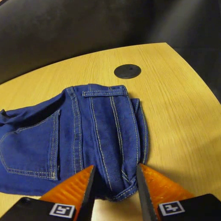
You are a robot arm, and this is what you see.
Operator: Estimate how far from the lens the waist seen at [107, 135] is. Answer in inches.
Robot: 6.1 in
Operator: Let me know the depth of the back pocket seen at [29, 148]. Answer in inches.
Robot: 6.6 in
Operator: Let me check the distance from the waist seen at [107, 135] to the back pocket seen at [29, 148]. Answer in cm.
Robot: 11.7 cm
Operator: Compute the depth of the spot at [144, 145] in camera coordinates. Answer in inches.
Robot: 6.2 in
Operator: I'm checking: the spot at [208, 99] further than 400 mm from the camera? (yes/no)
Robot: No
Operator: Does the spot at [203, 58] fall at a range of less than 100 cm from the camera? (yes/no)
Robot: Yes
